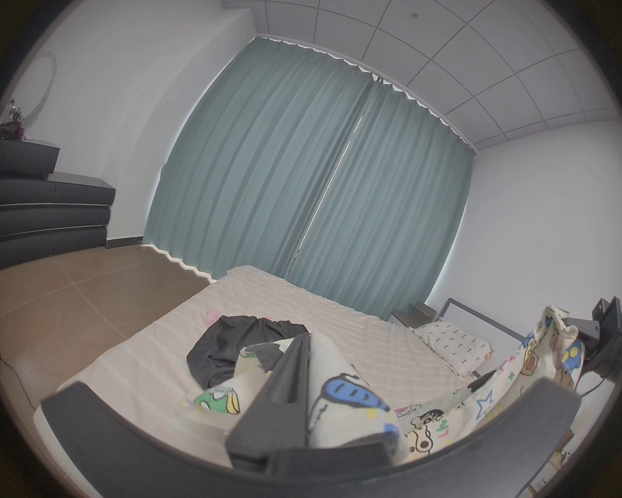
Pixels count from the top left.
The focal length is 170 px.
(1) How far into the scene is the point at (200, 243), counting from the camera? A rough figure will do. Say it as you would aloud.
Solution: One hundred fifty-four centimetres.
(2) Estimate the distance between the camera and the point at (158, 191). A rough figure will do. Say it as you would aloud.
Solution: One hundred thirty-six centimetres.
(3) Which is nearest the camera out of the point at (331, 336) and the point at (207, 235)?
Solution: The point at (331, 336).
(4) camera to the point at (249, 108) distance pls
A rough figure will do. Say it as you would aloud.
Solution: One hundred thirty-two centimetres.
(5) Check which of the point at (295, 301) and the point at (403, 318) is farther from the camera.
Solution: The point at (403, 318).
(6) Using depth, how far is the point at (200, 243) from the point at (158, 191)? A rough figure will do. Say it as you would aloud.
Solution: Seventy-six centimetres.
